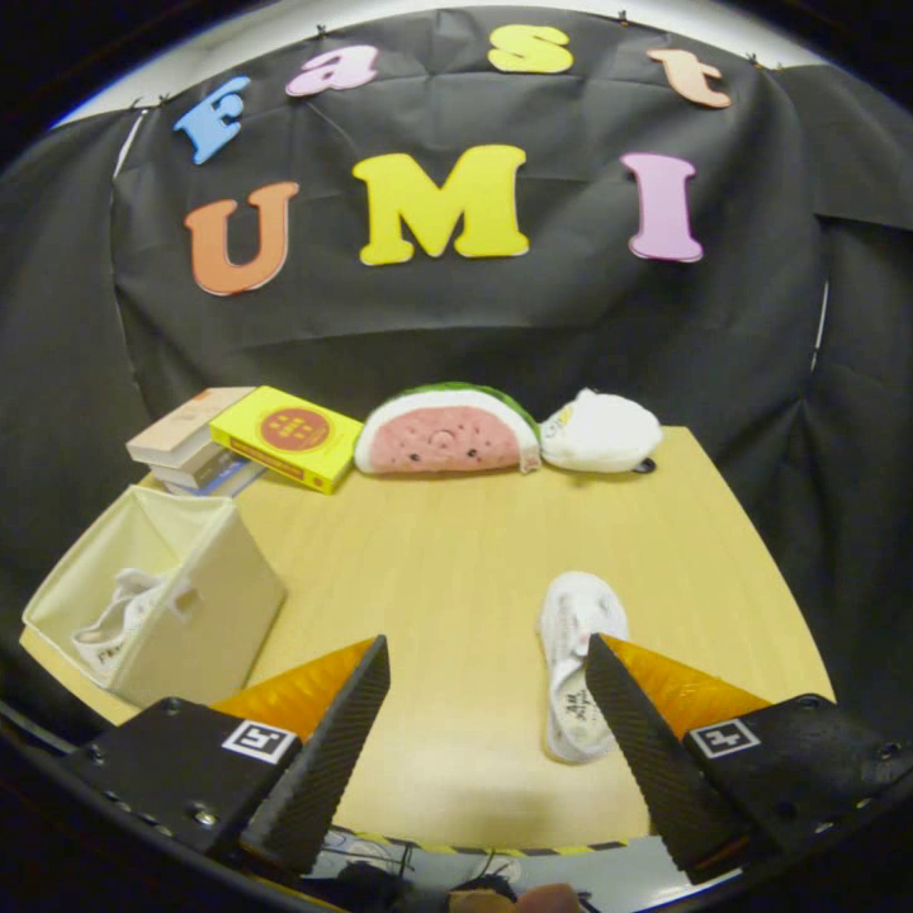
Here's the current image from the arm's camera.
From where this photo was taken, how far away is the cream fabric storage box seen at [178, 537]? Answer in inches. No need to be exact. 15 in
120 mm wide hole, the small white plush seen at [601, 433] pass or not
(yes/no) no
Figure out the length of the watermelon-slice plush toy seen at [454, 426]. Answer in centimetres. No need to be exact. 27 cm
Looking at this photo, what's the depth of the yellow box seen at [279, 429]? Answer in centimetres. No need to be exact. 64 cm
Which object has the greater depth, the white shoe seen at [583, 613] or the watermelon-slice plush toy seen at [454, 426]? the watermelon-slice plush toy
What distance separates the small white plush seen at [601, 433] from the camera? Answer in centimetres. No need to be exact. 60 cm
